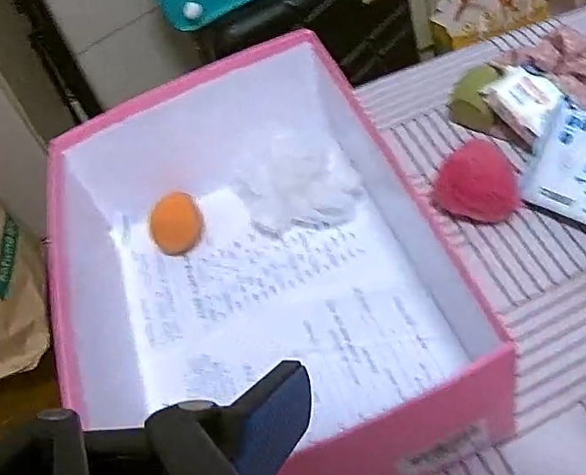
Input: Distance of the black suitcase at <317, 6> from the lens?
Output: roughly 939 mm
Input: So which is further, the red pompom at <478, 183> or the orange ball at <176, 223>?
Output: the orange ball
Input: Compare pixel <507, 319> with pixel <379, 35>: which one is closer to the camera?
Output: pixel <507, 319>
